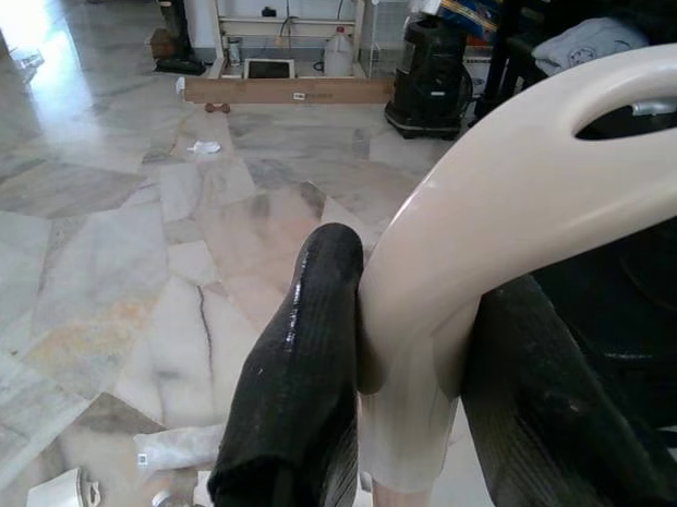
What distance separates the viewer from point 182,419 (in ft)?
2.760

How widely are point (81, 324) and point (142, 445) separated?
1.199 ft

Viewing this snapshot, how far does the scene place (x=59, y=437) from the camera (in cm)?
80.6

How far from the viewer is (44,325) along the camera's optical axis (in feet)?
3.259

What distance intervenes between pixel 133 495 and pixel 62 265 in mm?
668

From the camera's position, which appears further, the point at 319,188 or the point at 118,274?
the point at 319,188

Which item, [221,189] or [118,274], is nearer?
[118,274]

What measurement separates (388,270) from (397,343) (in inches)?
0.48

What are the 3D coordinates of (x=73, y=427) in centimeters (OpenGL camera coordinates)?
(-49.4, -32.5, -82.0)

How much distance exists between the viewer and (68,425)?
0.823 meters

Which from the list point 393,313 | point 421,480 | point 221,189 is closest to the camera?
point 393,313

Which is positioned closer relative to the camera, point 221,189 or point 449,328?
point 449,328

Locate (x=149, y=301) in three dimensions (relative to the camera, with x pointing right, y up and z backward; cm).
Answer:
(-45.5, -11.6, -106.1)

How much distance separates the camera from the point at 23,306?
103.2 cm

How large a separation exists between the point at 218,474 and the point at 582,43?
136.3cm

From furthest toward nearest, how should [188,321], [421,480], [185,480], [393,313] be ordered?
[188,321], [185,480], [421,480], [393,313]

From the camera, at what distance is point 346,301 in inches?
2.69

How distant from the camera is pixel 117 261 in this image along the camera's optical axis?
1166 mm

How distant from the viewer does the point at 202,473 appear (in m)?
0.740

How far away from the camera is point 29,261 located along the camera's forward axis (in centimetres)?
115.1

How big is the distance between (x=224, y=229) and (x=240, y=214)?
0.086 metres

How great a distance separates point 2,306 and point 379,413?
1.239 m

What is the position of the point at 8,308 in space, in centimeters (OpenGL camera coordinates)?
(-77.5, -12.8, -102.7)
